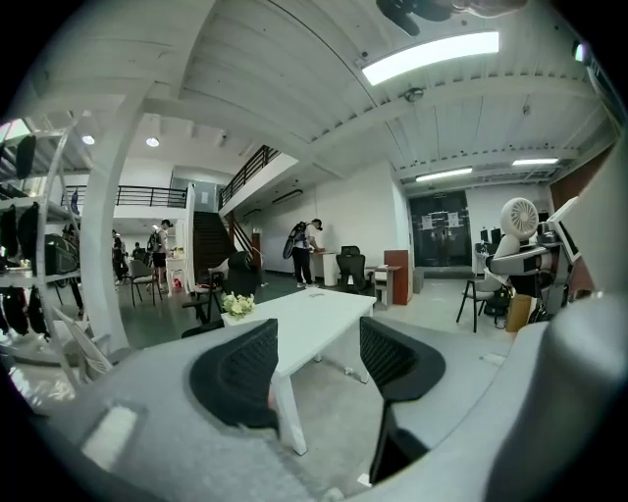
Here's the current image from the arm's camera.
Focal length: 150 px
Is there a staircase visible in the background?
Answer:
Yes, there is.
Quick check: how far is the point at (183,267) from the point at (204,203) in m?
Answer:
5.57 meters
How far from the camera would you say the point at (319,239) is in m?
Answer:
3.77 meters
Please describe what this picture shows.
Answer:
The picture shows a fisheye view of a spacious indoor workspace with a white table and dark chairs in the foreground, several people in the background, a staircase leading to an upper level, and robotic equipment on the right.
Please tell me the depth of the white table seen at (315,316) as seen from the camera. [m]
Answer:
0.76 meters
